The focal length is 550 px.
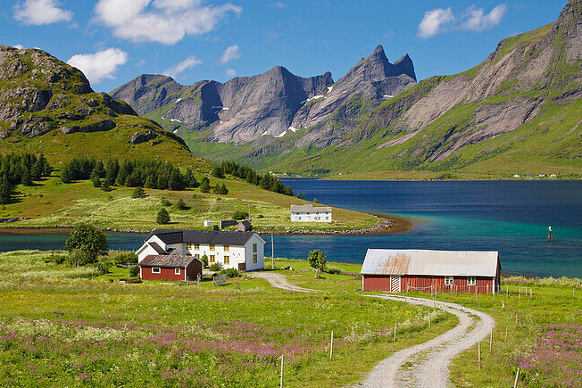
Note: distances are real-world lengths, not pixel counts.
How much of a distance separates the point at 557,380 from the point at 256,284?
48.8m

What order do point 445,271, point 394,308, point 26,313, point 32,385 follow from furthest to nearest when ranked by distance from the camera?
point 445,271 → point 394,308 → point 26,313 → point 32,385

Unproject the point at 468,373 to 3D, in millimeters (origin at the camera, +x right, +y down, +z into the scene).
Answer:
(9484, 9680, 29266)

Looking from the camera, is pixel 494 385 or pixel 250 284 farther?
pixel 250 284

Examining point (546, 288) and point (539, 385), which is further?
point (546, 288)

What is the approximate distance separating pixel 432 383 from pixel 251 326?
17.5m

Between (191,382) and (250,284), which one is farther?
(250,284)

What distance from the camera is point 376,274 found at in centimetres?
7015

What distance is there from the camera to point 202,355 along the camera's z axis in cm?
3019

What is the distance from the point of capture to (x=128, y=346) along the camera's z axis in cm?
3060

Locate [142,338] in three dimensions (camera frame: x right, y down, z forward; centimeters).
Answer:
(-906, 886, 3274)

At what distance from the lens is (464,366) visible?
3094cm

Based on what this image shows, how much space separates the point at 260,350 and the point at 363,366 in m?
6.49

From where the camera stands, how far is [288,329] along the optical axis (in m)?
40.5

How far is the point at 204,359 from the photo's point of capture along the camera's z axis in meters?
29.5

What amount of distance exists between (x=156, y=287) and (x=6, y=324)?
3405 cm

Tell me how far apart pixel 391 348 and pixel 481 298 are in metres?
30.2

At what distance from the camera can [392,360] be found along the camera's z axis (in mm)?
31962

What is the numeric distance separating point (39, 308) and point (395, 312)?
105 ft

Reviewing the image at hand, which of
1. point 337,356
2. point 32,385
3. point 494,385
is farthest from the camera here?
point 337,356

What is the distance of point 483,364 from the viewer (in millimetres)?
31101

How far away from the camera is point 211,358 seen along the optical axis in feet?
97.3

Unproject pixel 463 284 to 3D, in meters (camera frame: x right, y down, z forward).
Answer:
(20.96, 11.15, 67.37)
